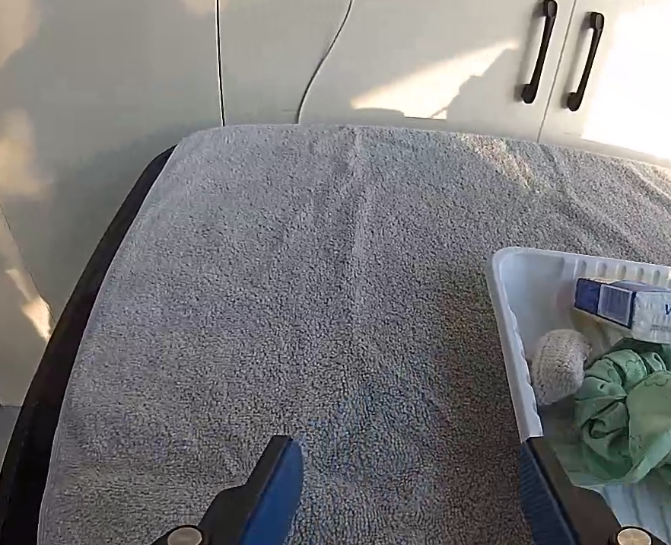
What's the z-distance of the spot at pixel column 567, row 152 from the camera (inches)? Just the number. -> 17.3
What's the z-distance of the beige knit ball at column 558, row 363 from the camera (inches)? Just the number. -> 7.7
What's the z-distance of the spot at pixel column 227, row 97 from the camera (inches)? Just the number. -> 19.8
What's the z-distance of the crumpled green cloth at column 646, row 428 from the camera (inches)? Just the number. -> 5.9
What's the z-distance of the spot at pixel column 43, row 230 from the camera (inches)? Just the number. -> 24.1
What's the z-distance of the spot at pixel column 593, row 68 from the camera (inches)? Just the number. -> 18.1
